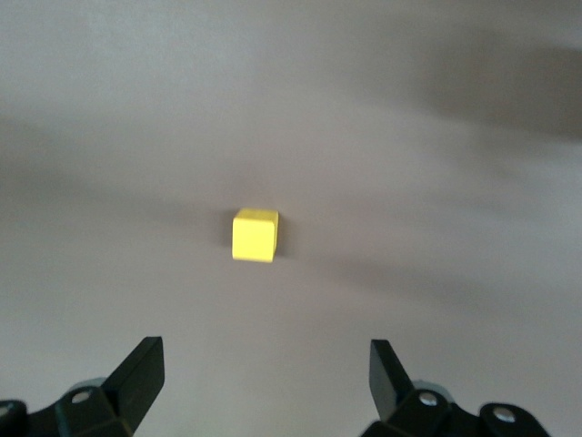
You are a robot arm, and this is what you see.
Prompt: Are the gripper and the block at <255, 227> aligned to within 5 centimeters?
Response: yes

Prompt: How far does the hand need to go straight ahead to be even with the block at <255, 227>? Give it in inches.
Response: Close to 10.0 inches.

